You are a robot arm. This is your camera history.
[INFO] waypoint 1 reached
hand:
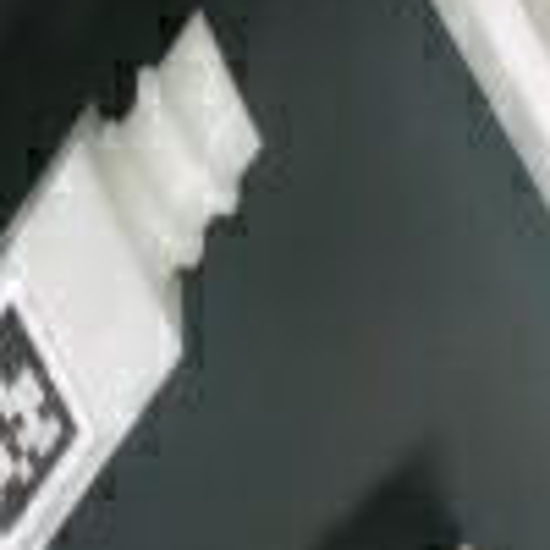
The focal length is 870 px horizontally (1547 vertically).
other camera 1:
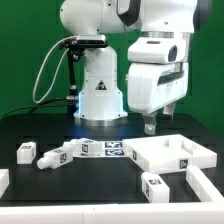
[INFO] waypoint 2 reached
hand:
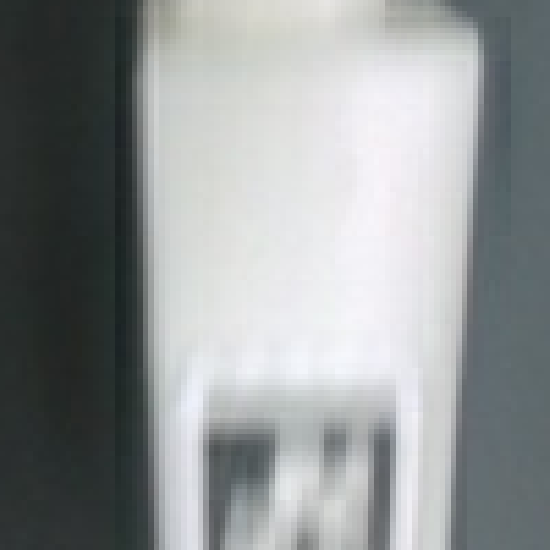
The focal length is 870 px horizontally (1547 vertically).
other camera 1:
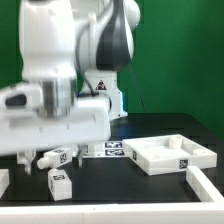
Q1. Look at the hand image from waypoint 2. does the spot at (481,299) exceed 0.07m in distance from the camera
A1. Yes.

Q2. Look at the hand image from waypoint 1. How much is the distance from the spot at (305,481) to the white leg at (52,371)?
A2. 0.064m.

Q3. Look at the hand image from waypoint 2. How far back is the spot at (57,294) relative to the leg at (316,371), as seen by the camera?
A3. 0.027m.

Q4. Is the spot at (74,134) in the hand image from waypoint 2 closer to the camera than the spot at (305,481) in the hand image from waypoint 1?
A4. Yes.

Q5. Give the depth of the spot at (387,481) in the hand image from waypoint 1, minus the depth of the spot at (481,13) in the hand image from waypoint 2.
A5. 0.076m.

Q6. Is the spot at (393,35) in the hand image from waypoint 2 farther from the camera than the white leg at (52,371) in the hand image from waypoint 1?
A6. No.

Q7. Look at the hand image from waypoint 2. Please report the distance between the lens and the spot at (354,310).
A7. 0.097m.

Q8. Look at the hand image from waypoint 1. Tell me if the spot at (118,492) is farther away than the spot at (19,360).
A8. Yes.

